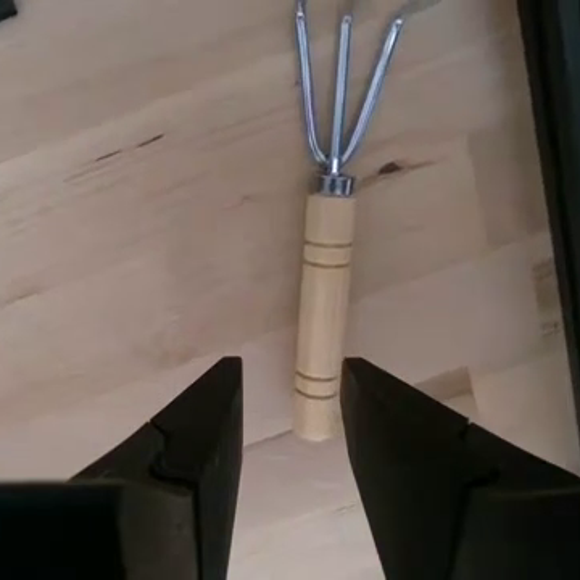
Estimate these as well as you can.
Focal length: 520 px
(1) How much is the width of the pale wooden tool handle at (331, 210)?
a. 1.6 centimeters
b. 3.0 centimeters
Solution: a.
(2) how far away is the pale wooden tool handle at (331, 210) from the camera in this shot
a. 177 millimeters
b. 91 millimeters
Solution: a.
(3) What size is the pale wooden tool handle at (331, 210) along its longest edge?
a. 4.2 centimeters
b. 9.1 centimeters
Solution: b.
